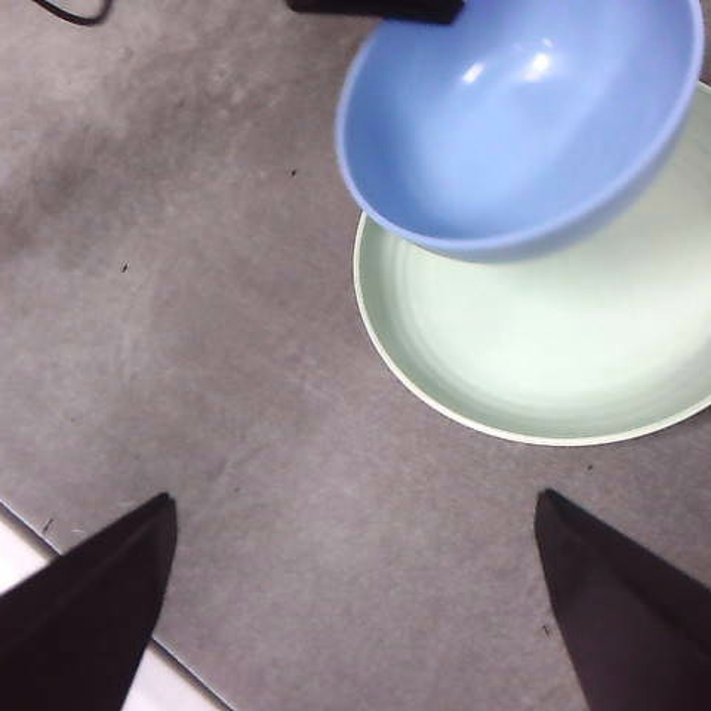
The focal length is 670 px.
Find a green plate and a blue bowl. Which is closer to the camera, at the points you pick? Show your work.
Green plate: pixel (599, 341), depth ≈ 31.5 cm
Blue bowl: pixel (499, 132), depth ≈ 27.4 cm
Depths: 27.4 < 31.5
Answer: blue bowl
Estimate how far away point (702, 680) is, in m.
0.073
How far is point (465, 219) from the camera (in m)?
0.266
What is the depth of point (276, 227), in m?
0.395
